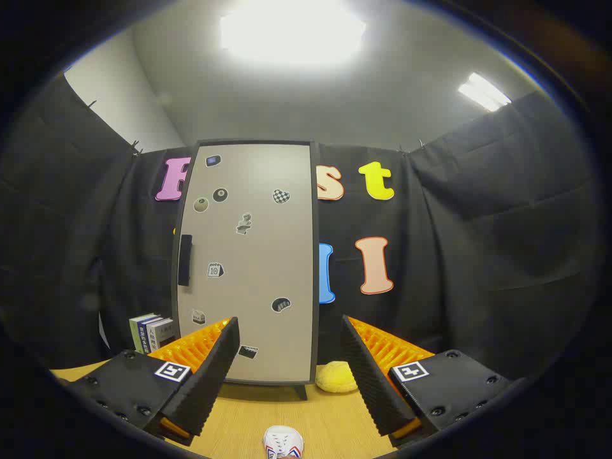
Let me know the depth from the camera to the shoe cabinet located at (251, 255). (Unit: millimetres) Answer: 512 mm
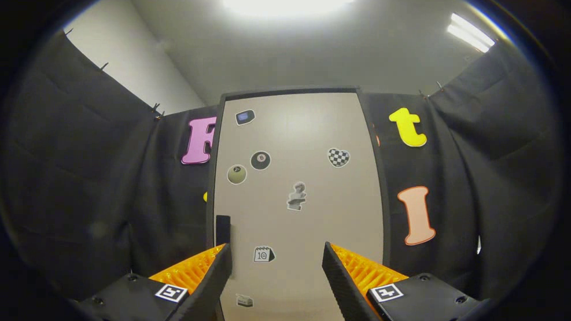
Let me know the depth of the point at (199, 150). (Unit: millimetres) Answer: 888 mm
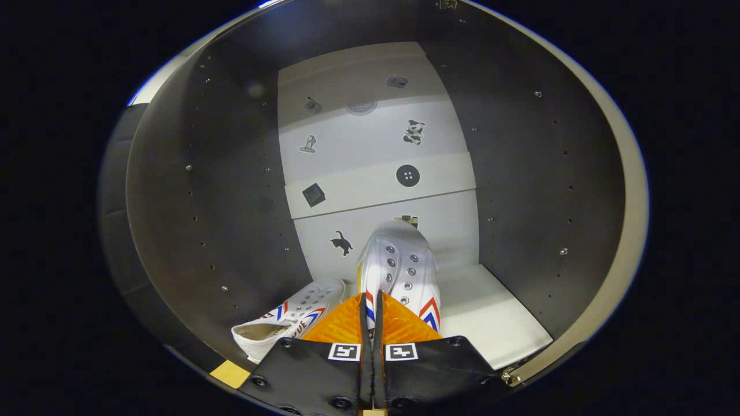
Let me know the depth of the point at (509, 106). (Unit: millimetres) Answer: 132 mm
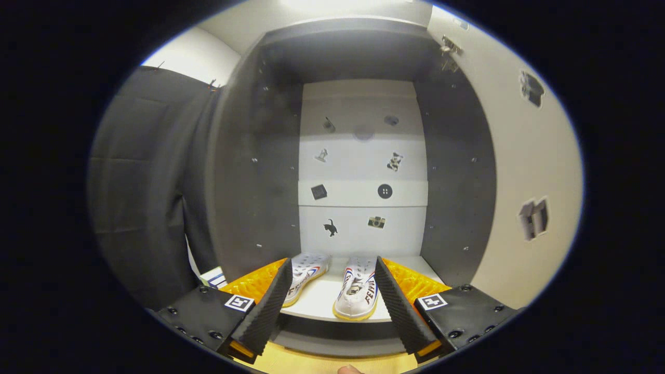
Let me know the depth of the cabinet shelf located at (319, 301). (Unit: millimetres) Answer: 234 mm
